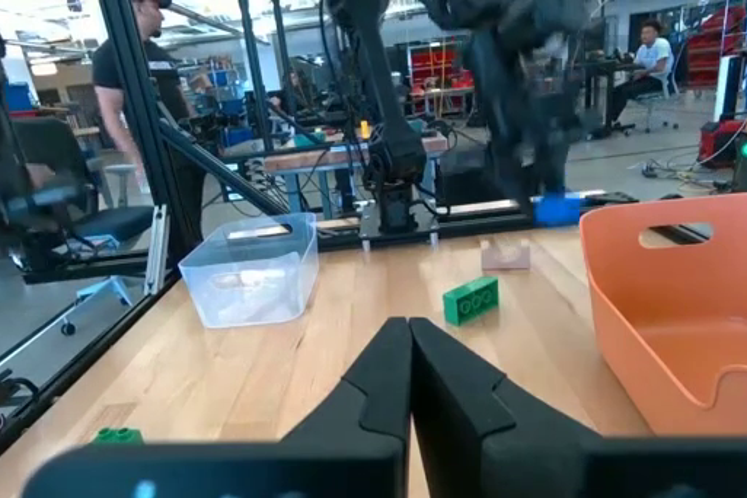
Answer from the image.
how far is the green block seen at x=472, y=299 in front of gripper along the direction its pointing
I'd say 0.346 meters.
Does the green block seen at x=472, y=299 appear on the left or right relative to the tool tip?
For the green block seen at x=472, y=299, it's right.
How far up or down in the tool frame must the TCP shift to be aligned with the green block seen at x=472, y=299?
The gripper should go 0.154 meters down.
